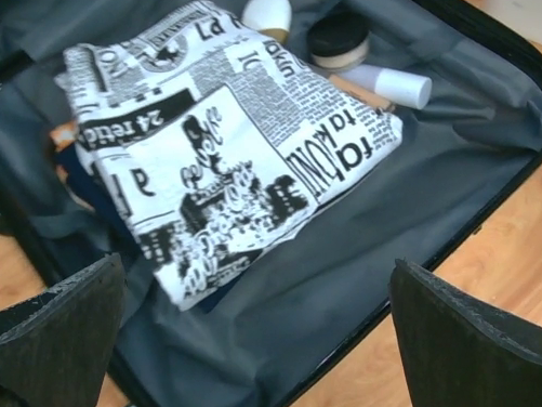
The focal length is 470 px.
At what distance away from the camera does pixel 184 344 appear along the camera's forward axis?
397 mm

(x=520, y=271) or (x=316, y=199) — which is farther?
(x=520, y=271)

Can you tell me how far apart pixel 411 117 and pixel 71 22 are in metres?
0.348

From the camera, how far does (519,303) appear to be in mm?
416

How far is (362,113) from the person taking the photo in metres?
0.385

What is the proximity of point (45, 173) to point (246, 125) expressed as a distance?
0.717ft

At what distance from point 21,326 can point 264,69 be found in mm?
366

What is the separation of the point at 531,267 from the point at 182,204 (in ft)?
1.047

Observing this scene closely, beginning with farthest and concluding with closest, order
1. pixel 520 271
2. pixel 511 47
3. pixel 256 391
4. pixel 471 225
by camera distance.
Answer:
1. pixel 520 271
2. pixel 511 47
3. pixel 256 391
4. pixel 471 225

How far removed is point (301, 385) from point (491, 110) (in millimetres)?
297

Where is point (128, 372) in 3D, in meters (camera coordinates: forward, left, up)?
(0.319, 0.099, -0.118)

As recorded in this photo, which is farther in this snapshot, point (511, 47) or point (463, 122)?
point (463, 122)

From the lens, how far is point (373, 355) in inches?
16.18

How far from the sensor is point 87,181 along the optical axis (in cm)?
43.0

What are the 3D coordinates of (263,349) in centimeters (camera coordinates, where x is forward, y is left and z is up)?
(39.6, 0.7, -12.4)

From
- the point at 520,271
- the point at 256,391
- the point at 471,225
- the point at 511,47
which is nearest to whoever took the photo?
the point at 471,225

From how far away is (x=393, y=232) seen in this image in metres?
0.392

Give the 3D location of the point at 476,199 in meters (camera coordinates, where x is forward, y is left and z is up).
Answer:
(0.358, -0.156, 0.003)

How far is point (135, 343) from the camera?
1.143ft

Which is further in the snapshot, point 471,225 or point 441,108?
point 441,108

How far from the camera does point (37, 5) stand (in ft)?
1.496

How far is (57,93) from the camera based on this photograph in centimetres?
47.3

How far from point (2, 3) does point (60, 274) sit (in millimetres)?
277
